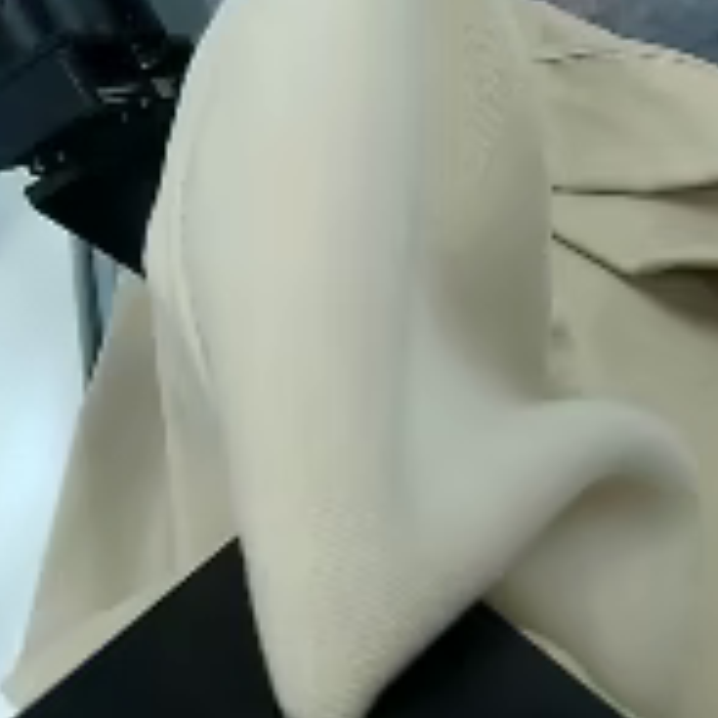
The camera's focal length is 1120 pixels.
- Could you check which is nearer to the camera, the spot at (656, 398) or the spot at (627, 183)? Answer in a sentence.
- When the spot at (656, 398) and the spot at (627, 183) are compared by distance to the camera, the closer is the spot at (656, 398).
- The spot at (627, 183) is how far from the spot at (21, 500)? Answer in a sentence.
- The vector from the spot at (21, 500) to the spot at (627, 183) has a length of 313 mm.
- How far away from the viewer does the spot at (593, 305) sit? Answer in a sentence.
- The spot at (593, 305) is at a depth of 451 mm.
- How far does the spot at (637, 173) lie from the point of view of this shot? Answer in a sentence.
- The spot at (637, 173) appears at a camera distance of 481 mm.
